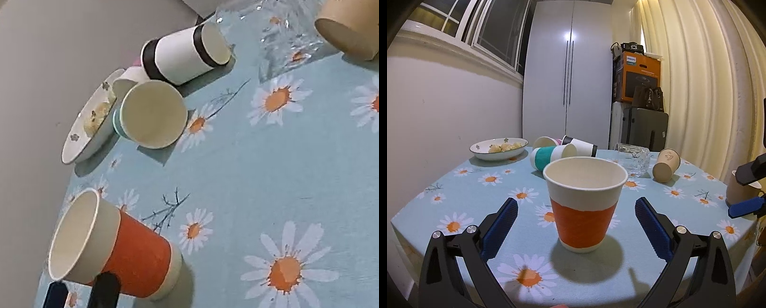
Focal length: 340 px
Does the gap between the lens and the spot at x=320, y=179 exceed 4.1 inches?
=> Yep.
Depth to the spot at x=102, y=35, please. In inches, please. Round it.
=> ~48 inches.
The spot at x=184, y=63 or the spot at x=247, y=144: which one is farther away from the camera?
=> The spot at x=184, y=63.
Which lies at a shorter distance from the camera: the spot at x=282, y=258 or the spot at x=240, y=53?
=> The spot at x=282, y=258.
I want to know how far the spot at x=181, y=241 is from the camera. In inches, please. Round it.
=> ~11 inches.
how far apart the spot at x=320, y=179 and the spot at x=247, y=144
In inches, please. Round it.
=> ~3 inches.
